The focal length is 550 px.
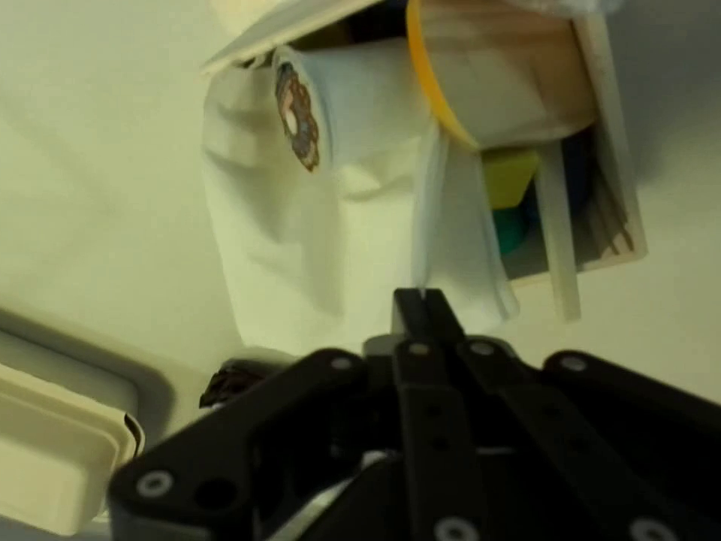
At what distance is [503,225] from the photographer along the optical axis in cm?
24.5

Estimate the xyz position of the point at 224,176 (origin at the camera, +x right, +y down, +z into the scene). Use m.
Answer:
(-0.052, -0.036, 0.206)

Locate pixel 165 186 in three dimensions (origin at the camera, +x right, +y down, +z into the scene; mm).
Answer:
(-111, -48, 306)

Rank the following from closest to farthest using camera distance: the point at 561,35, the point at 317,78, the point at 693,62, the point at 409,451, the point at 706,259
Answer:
1. the point at 409,451
2. the point at 317,78
3. the point at 561,35
4. the point at 693,62
5. the point at 706,259

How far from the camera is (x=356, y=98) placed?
18.6cm

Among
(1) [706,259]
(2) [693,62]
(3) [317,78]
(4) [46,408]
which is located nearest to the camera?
(3) [317,78]

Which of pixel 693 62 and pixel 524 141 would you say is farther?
pixel 693 62

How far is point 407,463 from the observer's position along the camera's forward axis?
0.084m

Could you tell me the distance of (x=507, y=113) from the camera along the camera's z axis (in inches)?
7.61

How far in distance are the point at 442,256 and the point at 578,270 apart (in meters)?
0.075

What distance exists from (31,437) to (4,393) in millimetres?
35

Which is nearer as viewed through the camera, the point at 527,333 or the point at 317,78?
the point at 317,78

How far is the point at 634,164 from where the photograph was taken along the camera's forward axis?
0.886 ft

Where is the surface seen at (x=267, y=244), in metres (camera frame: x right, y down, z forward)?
(-0.036, -0.010, 0.208)

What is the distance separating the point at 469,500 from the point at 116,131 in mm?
280

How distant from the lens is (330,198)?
0.213 metres

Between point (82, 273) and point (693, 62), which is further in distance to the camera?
point (82, 273)

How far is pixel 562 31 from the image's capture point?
0.206 m

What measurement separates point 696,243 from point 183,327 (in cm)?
30.7

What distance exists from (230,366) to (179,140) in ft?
0.555

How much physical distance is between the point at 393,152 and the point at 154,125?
15.2 centimetres

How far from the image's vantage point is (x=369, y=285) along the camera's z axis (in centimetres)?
20.7

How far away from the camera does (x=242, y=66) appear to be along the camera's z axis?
0.657 ft
